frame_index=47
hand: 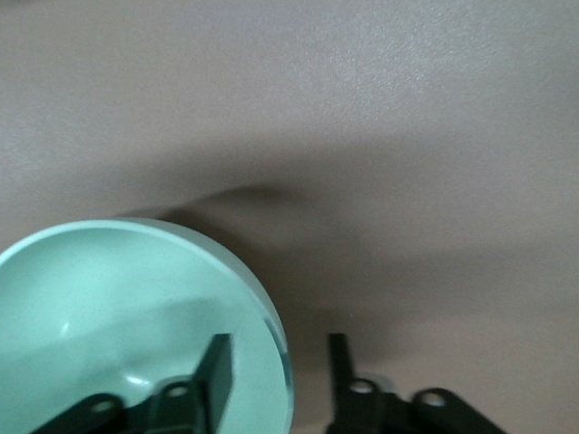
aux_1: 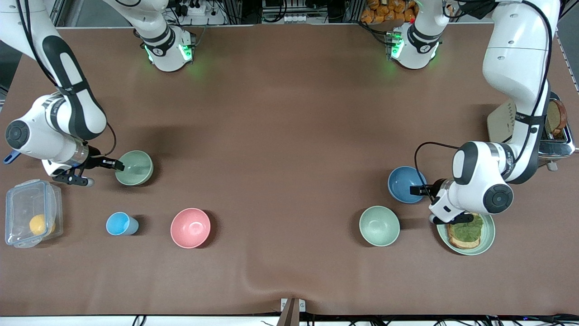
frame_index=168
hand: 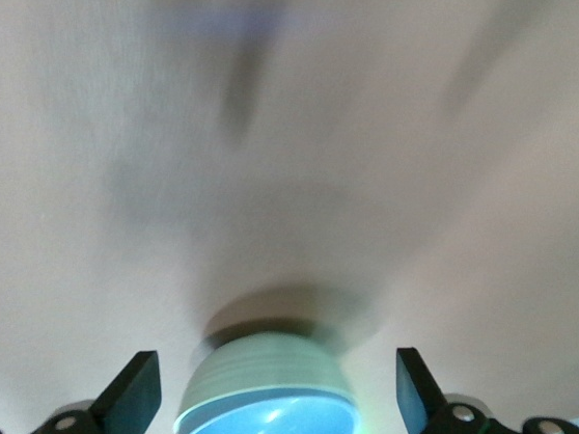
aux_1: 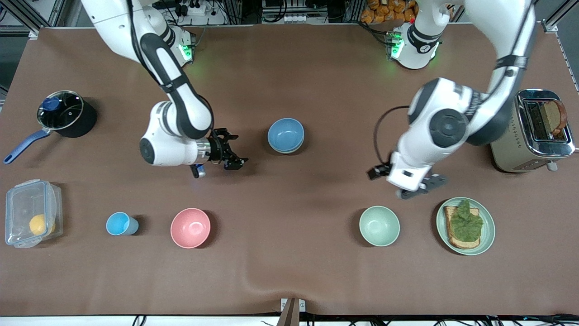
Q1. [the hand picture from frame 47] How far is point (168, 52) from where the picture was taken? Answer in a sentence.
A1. The distance from the camera to point (168, 52) is 178 millimeters.

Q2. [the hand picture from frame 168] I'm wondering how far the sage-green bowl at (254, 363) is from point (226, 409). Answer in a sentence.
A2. The segment joining point (226, 409) and the sage-green bowl at (254, 363) has a length of 33 millimeters.

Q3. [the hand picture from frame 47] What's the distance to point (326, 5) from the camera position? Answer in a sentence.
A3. The camera sees point (326, 5) at a depth of 166 millimeters.

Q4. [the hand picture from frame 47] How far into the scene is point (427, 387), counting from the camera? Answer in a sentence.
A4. The camera is separated from point (427, 387) by 205 millimeters.

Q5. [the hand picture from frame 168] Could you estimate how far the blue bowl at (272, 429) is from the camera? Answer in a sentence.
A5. The blue bowl at (272, 429) lies at roughly 332 millimeters from the camera.

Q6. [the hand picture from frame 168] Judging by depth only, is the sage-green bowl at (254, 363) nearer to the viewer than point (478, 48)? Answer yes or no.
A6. No.

